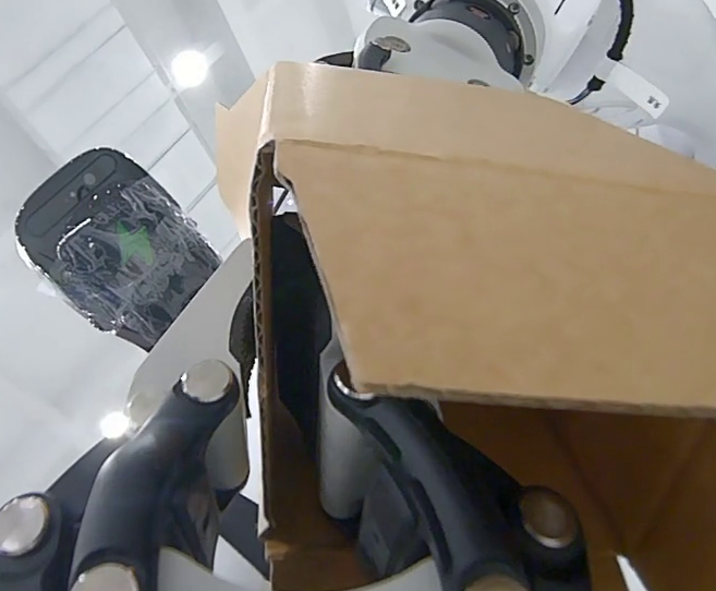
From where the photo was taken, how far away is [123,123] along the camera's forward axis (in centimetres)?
377.1

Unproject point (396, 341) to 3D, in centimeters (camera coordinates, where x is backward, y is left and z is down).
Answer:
(-6.6, -0.4, 0.6)

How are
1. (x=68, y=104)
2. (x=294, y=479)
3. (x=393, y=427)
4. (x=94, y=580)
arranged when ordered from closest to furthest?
1. (x=94, y=580)
2. (x=393, y=427)
3. (x=294, y=479)
4. (x=68, y=104)

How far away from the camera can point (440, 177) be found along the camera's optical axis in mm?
96

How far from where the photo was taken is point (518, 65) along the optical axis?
24.5cm

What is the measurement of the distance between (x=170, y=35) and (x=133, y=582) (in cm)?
444.8

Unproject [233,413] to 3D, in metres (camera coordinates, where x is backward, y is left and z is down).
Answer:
(-0.086, 0.021, 0.020)

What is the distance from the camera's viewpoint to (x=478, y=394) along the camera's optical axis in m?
0.063

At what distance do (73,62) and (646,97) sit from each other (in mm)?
4211

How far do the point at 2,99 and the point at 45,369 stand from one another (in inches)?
79.05

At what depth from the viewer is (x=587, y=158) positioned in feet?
0.370

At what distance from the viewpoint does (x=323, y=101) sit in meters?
0.119

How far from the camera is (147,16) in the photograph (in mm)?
3630

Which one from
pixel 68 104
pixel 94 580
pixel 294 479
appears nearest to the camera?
pixel 94 580

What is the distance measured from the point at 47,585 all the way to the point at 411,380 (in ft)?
0.177

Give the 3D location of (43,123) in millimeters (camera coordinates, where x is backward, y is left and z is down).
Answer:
(-3473, 2284, -1215)

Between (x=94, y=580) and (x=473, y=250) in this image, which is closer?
(x=94, y=580)

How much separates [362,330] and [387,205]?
2.8 cm

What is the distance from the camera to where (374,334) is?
0.218 ft

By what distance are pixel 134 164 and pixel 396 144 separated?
48.6cm

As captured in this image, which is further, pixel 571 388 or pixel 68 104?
pixel 68 104

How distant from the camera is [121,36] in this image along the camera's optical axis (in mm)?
3595

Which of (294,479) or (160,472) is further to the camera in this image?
(294,479)
